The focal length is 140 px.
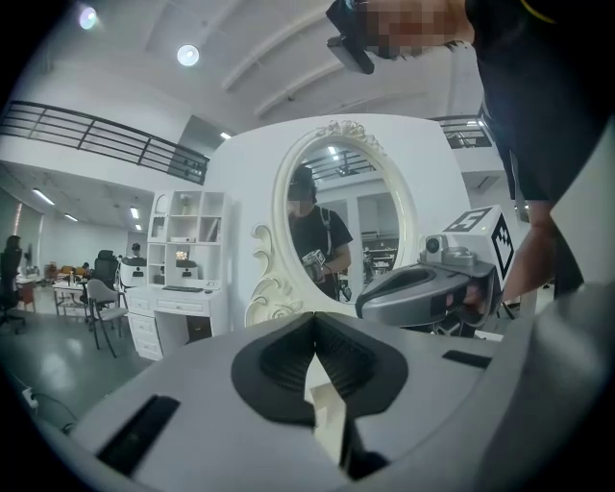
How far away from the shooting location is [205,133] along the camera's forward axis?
293.6 cm

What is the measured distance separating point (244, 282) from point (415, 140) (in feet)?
6.756

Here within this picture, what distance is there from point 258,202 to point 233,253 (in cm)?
72.1

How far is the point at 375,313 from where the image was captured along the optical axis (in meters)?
0.106

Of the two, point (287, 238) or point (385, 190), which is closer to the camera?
point (287, 238)

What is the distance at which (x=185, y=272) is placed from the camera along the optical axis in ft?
6.541

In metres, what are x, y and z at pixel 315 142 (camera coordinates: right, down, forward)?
(0.021, -0.342, 0.430)

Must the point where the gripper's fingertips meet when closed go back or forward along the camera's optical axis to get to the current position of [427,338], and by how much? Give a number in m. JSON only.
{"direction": "back", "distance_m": 0.059}

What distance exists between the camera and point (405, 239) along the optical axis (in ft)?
1.672

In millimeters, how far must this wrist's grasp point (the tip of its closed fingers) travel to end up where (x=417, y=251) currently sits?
556

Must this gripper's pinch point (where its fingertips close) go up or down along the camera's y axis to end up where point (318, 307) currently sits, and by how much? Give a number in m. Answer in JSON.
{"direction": "down", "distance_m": 0.118}

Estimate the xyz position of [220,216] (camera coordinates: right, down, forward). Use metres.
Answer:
(-1.023, -0.317, 1.504)

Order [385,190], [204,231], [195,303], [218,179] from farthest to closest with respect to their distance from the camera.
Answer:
[218,179]
[204,231]
[195,303]
[385,190]

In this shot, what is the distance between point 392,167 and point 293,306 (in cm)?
63.6

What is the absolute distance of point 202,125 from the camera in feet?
9.226

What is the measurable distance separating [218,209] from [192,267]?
1.342 m

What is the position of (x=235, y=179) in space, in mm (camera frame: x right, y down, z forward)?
(-1139, -1008, 2000)

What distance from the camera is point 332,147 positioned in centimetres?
48.9

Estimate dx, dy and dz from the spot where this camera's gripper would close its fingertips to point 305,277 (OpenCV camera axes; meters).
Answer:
(-0.019, 0.030, 0.251)

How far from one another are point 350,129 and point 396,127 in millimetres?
835

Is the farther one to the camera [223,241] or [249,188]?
[249,188]

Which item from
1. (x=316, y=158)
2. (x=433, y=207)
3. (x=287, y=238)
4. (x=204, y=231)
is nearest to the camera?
(x=287, y=238)

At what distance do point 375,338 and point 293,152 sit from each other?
47.1 cm

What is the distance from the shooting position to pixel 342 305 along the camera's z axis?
15.63 inches

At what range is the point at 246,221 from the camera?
5.478ft

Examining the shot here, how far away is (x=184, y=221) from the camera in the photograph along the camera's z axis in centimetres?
145.7
